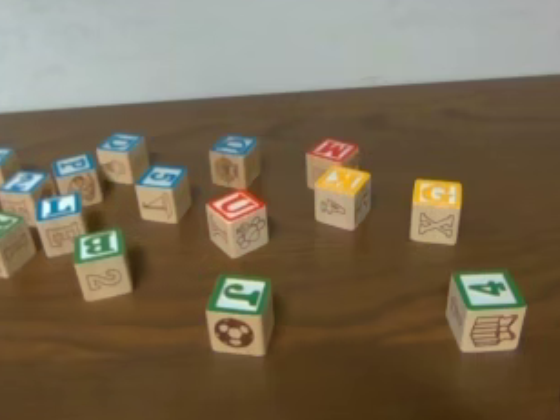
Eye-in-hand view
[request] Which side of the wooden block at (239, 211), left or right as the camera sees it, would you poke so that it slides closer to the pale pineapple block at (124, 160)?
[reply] Right.
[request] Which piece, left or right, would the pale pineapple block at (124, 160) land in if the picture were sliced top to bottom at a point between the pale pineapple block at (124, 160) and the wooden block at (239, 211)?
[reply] Left.
